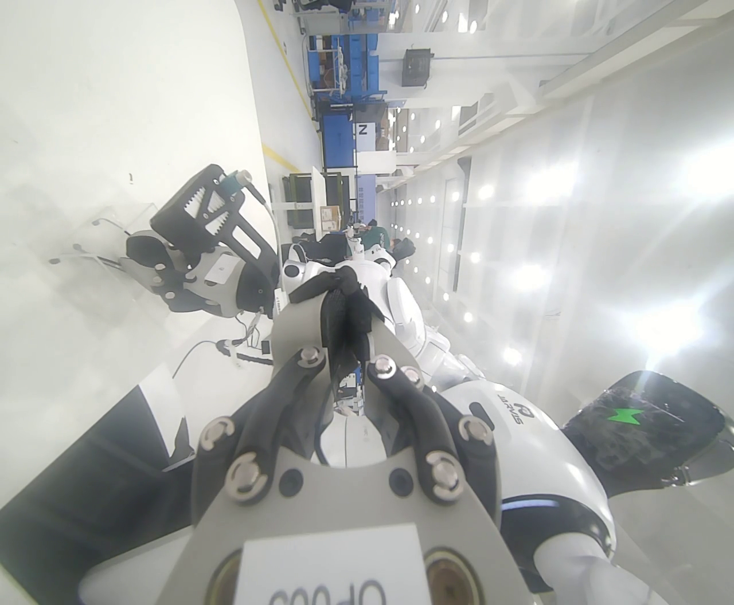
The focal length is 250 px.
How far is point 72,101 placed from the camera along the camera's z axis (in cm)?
22.7

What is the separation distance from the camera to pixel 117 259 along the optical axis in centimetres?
26.4

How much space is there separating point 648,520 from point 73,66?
15.497ft

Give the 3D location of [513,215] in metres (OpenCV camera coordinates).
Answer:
(2.809, -1.496, 4.470)

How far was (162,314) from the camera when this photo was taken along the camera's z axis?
0.322 m

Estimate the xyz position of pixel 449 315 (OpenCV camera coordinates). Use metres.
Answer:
(2.375, 0.365, 6.285)

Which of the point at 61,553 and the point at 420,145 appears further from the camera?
the point at 420,145

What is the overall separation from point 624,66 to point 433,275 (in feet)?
14.759

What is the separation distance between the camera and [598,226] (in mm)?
3306

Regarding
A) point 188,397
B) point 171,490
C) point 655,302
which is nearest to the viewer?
point 171,490

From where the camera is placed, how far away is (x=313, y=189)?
7.216 feet

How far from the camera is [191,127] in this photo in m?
0.401

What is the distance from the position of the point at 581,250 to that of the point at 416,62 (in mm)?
4003

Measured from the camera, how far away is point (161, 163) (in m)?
0.332

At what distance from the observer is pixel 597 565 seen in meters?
0.334

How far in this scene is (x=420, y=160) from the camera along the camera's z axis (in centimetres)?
617.8

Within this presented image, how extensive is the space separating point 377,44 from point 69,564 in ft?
21.114

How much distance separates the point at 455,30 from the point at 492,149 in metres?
2.041

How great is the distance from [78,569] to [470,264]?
19.820 ft

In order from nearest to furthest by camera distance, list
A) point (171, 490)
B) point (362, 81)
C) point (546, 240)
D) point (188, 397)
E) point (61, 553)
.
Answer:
point (61, 553), point (171, 490), point (188, 397), point (546, 240), point (362, 81)

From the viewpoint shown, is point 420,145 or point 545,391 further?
point 420,145

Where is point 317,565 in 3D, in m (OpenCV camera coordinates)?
(-0.007, 0.049, 0.047)

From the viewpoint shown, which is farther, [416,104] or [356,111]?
[356,111]
